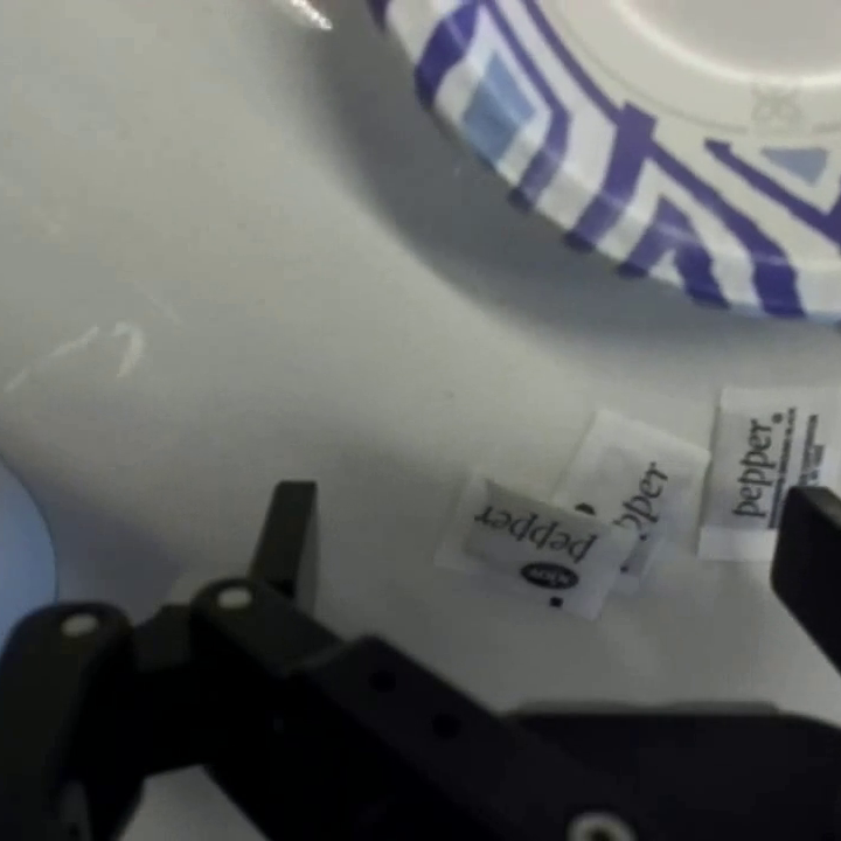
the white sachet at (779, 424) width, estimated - 1.0 inches
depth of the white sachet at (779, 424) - 6.7 inches
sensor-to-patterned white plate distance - 5.5 inches
